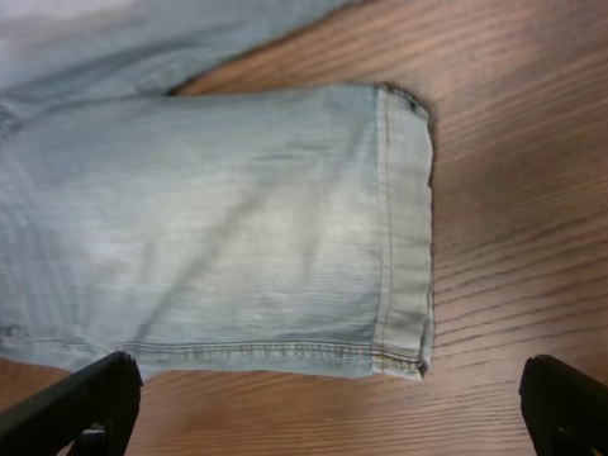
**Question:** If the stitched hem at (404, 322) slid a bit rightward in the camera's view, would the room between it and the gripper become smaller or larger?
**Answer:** Larger.

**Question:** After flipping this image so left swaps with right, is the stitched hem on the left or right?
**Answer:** Left.

